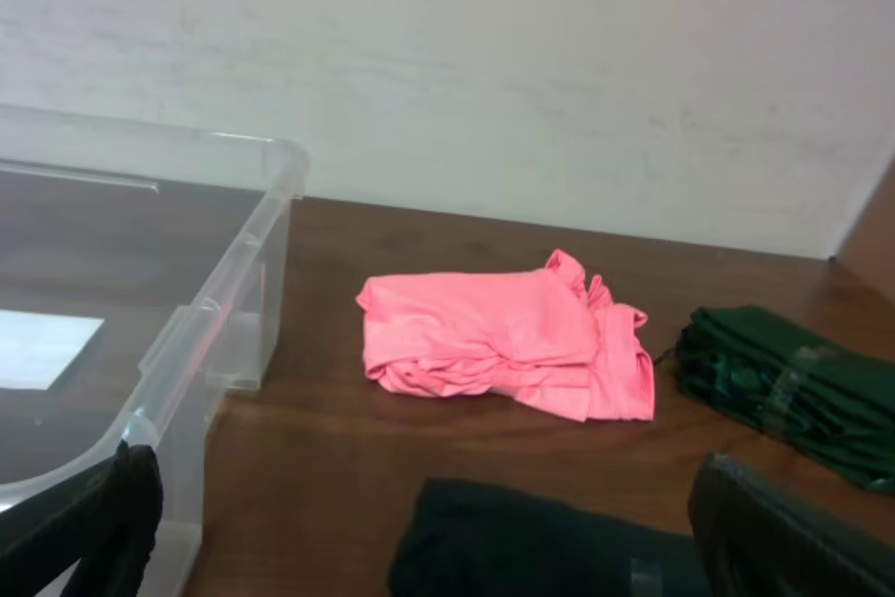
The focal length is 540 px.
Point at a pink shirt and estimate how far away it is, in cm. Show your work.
Location: (496, 339)
Endpoints: (363, 340), (634, 334)
Size in pixels = sqrt((634 - 363)^2 + (340 - 334)^2) = 271 px
Physical size ≈ 18.9 cm
Depth = focal length * physical size / size in pixels = 540 * 18.9 / 271 = 37.7 cm
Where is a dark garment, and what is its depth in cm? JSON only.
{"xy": [512, 548], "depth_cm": 24.4}
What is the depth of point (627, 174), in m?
0.60
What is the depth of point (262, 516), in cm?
26.7
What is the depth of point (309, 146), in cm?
57.8
